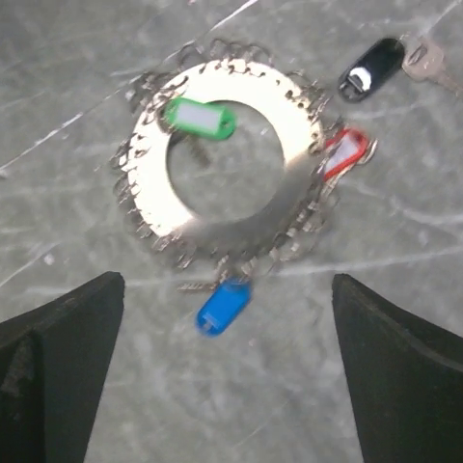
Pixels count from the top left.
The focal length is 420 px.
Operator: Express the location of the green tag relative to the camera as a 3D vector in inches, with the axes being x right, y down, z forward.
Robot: (-0.9, -3.0, 11.5)
